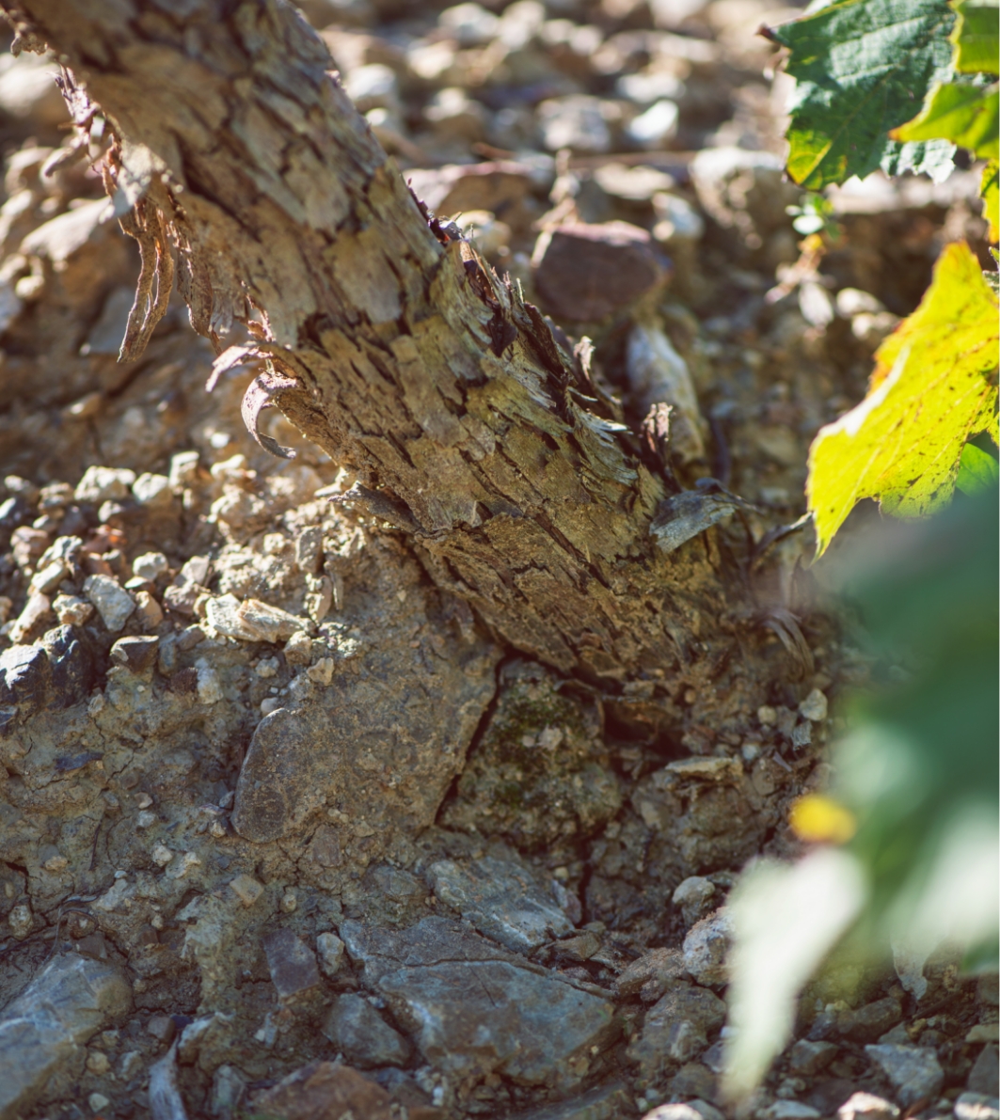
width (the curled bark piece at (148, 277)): 1 centimetre.
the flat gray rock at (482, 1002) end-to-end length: 9 centimetres.
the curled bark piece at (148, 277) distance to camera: 45 centimetres.
